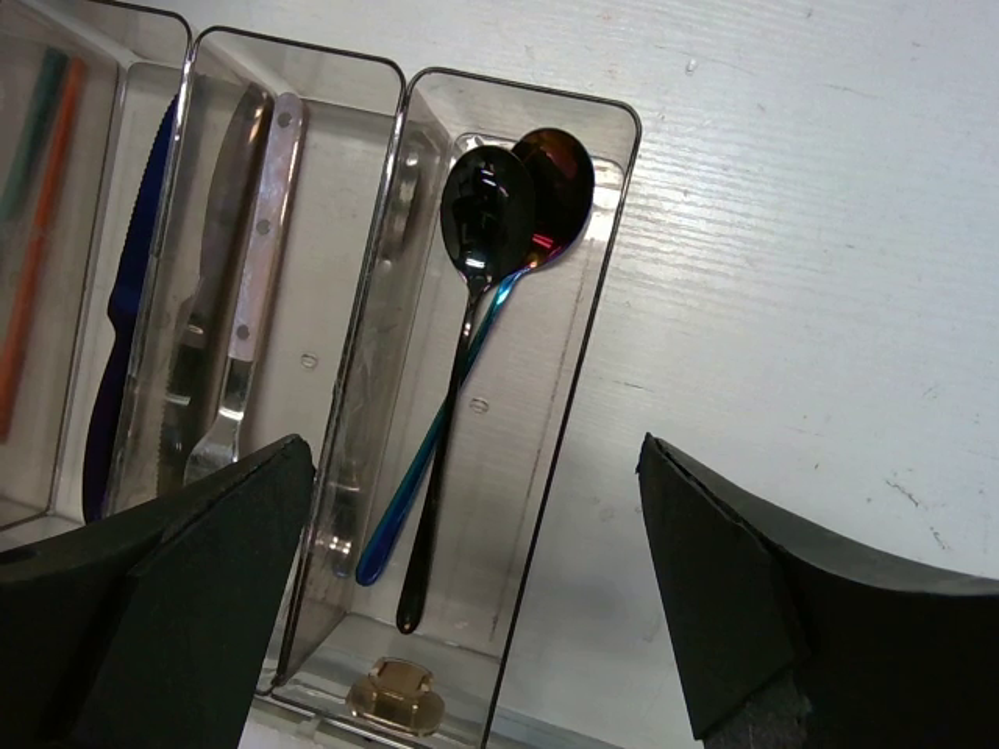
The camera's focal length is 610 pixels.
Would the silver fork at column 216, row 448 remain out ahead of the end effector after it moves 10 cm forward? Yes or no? no
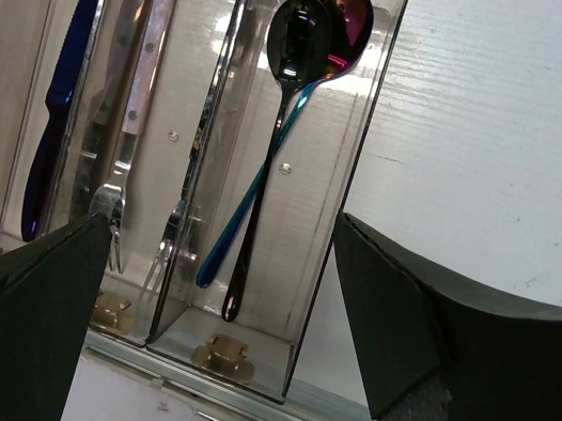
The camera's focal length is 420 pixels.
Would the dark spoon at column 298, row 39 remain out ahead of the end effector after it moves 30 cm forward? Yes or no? no
